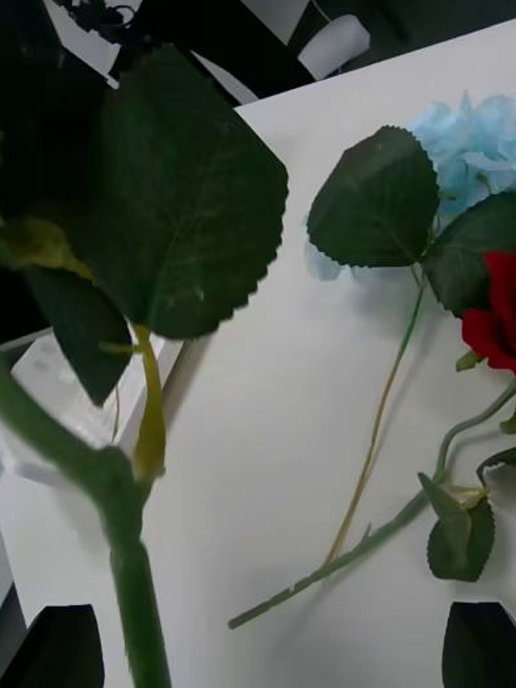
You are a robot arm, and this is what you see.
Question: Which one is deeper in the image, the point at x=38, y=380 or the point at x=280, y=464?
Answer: The point at x=38, y=380 lies farther out.

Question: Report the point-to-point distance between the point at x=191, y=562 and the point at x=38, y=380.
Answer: Estimated: 40.7 cm.

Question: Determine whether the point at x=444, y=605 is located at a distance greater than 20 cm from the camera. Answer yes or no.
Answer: Yes.

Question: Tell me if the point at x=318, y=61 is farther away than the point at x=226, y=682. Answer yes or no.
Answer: Yes.

